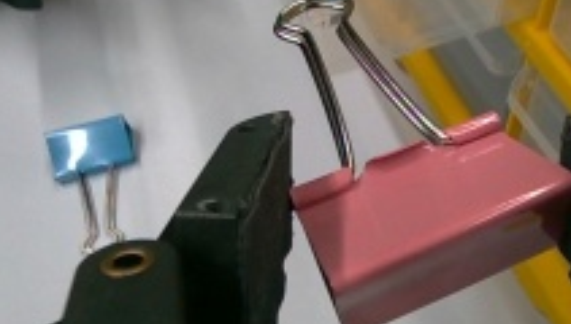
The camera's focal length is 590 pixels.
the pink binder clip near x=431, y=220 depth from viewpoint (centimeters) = 7.5
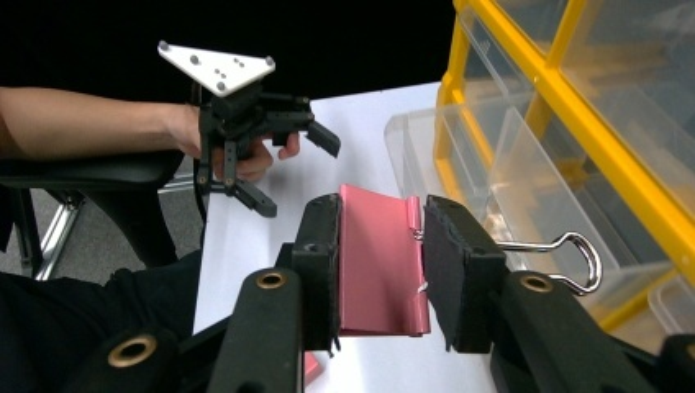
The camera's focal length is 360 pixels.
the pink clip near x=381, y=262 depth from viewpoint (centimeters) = 9.9
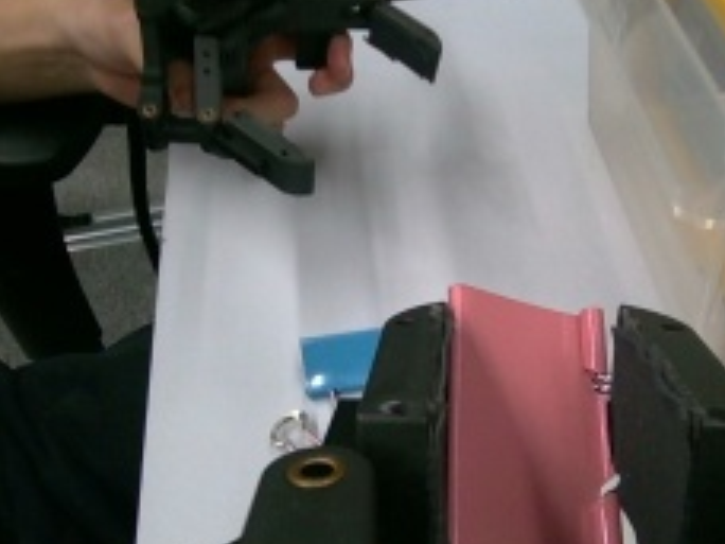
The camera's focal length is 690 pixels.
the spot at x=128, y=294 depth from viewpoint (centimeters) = 131.7
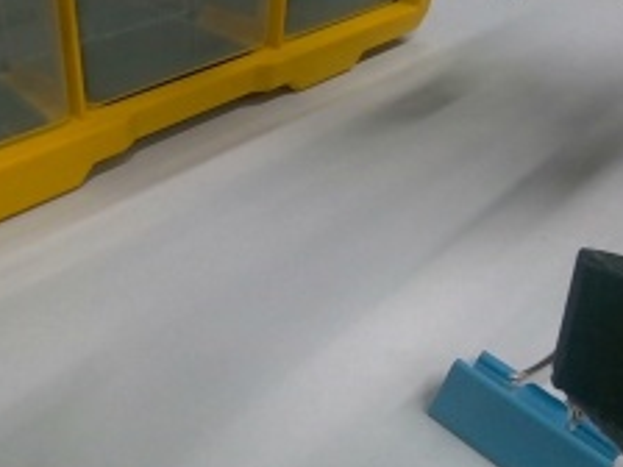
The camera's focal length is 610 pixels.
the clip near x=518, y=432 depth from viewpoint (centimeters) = 16.6
